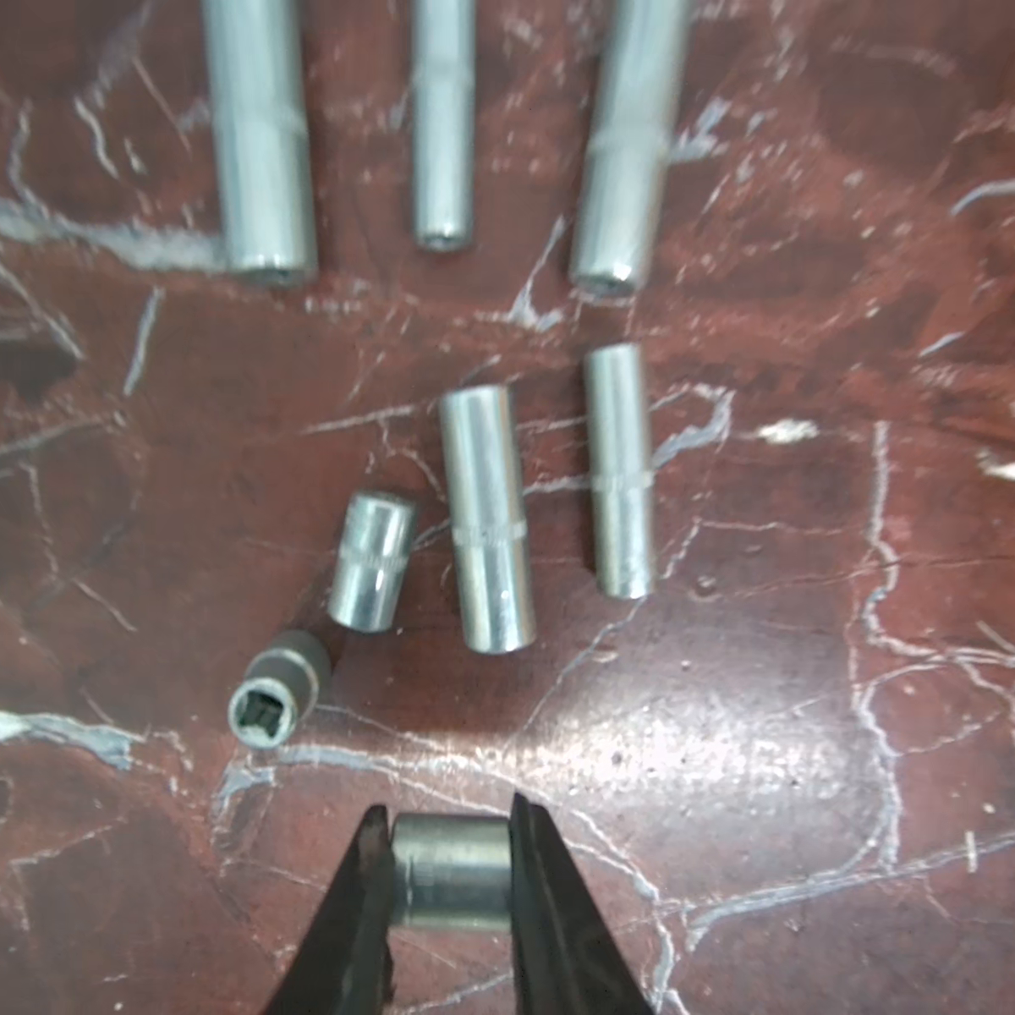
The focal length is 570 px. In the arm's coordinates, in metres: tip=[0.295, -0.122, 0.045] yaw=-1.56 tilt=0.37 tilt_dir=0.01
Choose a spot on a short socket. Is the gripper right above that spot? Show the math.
Short socket: at (451, 874)
Going straight down, the gripper lands at: (453, 826)
Gap right in the picture ≈ -0.001 m
Gap up in the picture ≈ -0.003 m
Picture right, in the arm's axes = (cos(yaw), sin(yaw)) = (cos(-1.56), sin(-1.56)) = (0.011, -1.000)
Picture up, in the arm's axes = (-sin(yaw), cos(yaw)) = (1.000, 0.011)
Move = gap right × picture right + gap up × picture up = -0.001 × (0.011, -1.000) + (-0.003) × (1.000, 0.011) = (-0.003, 0.001) m
Goal = tip + move = (0.295, -0.122) + (-0.003, 0.001) = (0.292, -0.121) m
Distance to move = √((-0.003)² + 0.001²) = 0.003 m
Lined up (within 0.02 m)? 0.003 < 0.02, so yes
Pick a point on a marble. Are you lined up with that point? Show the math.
Marble: at (874, 703)
Going straight down, the gripper lands at: (453, 826)
Gap right in the picture ≈ 0.091 m
Gap up in the picture ≈ 0.007 m
Picture right, in the arm's axes = (cos(yaw), sin(yaw)) = (cos(-1.56), sin(-1.56)) = (0.011, -1.000)
Picture up, in the arm's axes = (-sin(yaw), cos(yaw)) = (1.000, 0.011)
Move = gap right × picture right + gap up × picture up = 0.091 × (0.011, -1.000) + 0.007 × (1.000, 0.011) = (0.008, -0.091) m
Goal = tip + move = (0.295, -0.122) + (0.008, -0.091) = (0.303, -0.213) m
Distance to move = √(0.008² + (-0.091)²) = 0.091 m
Lined up (within 0.02 m)? 0.091 ≥ 0.02, so no
